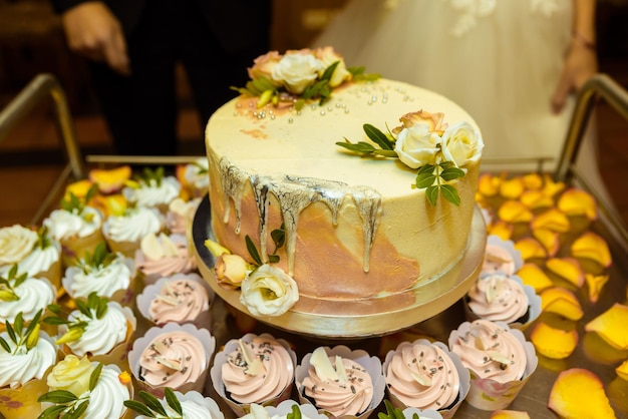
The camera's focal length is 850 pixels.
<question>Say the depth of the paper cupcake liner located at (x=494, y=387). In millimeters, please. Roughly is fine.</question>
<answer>792</answer>
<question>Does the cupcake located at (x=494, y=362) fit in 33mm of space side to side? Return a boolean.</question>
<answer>False</answer>
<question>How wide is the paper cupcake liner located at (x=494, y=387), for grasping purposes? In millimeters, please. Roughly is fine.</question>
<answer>79</answer>
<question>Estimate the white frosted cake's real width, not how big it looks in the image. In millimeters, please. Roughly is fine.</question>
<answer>235</answer>
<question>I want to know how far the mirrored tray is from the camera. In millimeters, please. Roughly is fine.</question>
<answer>760</answer>
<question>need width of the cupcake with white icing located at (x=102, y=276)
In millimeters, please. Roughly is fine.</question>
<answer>76</answer>
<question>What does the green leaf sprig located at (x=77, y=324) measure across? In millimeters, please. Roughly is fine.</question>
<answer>39</answer>
